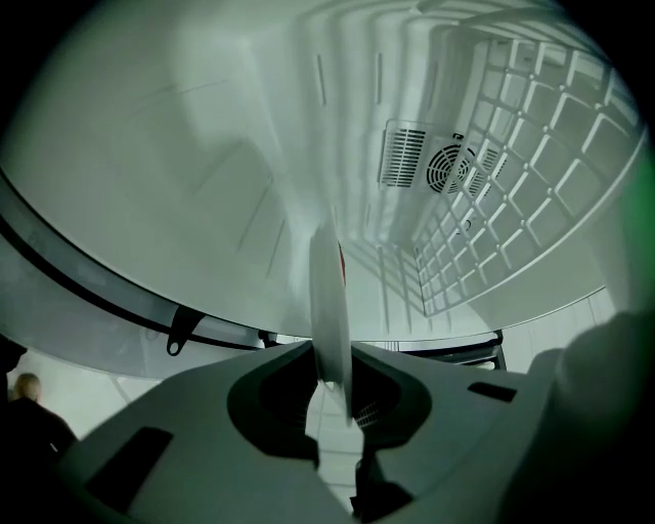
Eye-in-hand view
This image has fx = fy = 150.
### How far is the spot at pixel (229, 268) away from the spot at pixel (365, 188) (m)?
0.214m

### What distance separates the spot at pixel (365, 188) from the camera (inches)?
8.8in

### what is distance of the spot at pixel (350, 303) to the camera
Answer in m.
0.270m

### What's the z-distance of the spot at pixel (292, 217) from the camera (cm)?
25.3cm

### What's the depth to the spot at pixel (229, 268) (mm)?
130mm

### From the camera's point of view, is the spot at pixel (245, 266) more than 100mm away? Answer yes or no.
yes

